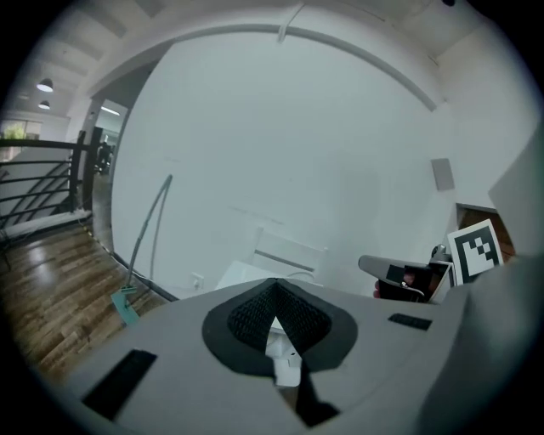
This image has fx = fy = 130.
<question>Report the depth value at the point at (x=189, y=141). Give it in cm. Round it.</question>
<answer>53 centimetres</answer>
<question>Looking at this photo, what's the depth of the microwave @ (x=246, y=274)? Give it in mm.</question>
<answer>481 millimetres</answer>
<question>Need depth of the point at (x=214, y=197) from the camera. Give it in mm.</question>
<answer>579 millimetres</answer>
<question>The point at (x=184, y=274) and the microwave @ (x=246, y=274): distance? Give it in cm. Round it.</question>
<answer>49 centimetres</answer>
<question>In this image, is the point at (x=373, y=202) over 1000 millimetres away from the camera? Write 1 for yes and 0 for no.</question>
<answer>0</answer>
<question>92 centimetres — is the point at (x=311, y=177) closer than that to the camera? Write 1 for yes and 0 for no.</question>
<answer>1</answer>
